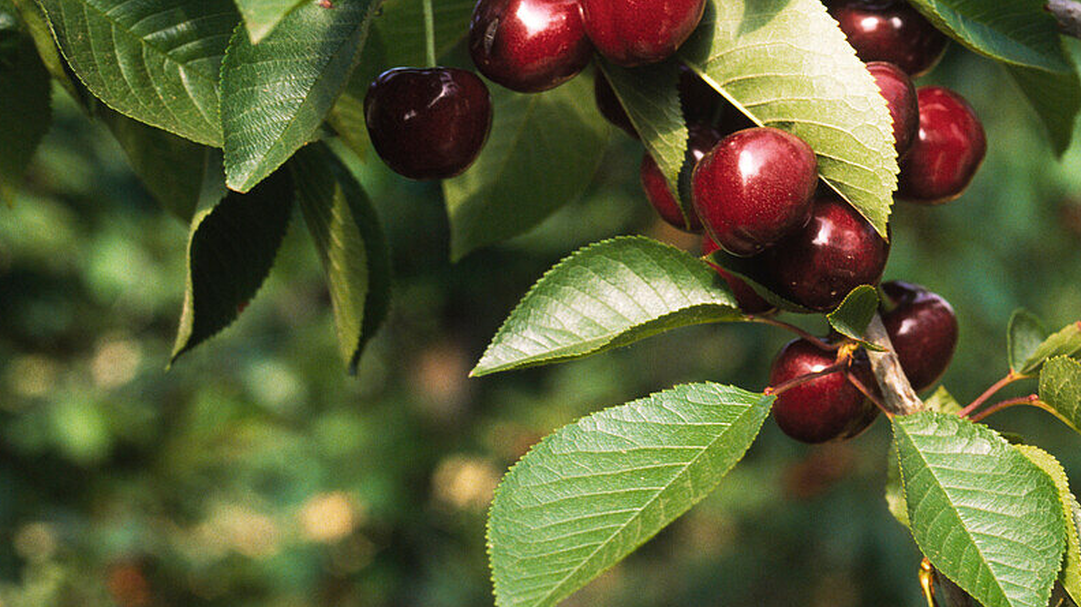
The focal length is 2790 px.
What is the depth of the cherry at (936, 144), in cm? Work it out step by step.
Opposite edges: (952, 90), (927, 204)
True span ≈ 2.3 cm
Apparent span = √((952 - 927)² + (204 - 90)²) = 117 px
Depth = focal length × true span / apparent span = 2790 × 2.3 / 117 = 54.8 cm
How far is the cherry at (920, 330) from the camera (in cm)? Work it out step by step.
Opposite edges: (885, 282), (929, 387)
True span ≈ 2.3 cm
Apparent span = √((929 - 885)² + (387 - 282)²) = 114 px
Depth = focal length × true span / apparent span = 2790 × 2.3 / 114 = 56.3 cm
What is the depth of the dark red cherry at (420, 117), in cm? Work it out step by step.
Opposite edges: (364, 121), (493, 121)
True span ≈ 2.5 cm
Apparent span = 493 - 364 = 129 px
Depth = focal length × true span / apparent span = 2790 × 2.5 / 129 = 54.1 cm
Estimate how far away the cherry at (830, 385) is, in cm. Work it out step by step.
Opposite edges: (771, 410), (878, 410)
True span ≈ 2.1 cm
Apparent span = 878 - 771 = 107 px
Depth = focal length × true span / apparent span = 2790 × 2.1 / 107 = 54.8 cm
